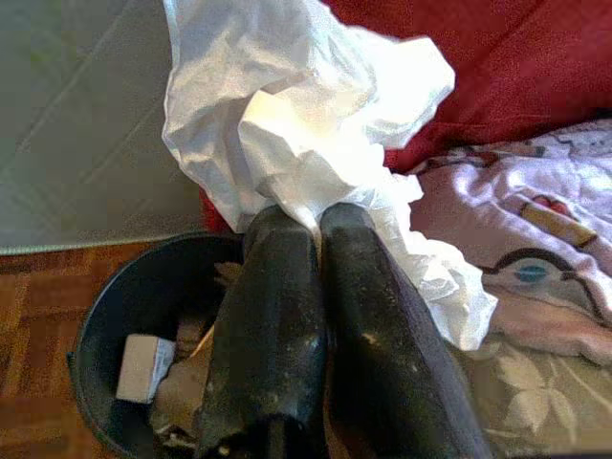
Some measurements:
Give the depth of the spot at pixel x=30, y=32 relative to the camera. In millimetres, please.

432 mm

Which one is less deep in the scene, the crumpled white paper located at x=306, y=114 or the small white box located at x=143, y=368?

The crumpled white paper

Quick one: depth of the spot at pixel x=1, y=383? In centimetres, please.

69.4 cm

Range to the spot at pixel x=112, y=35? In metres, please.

0.445 m

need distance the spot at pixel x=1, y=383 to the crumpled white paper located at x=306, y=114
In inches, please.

34.4 in

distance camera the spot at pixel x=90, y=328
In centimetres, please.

45.3 cm

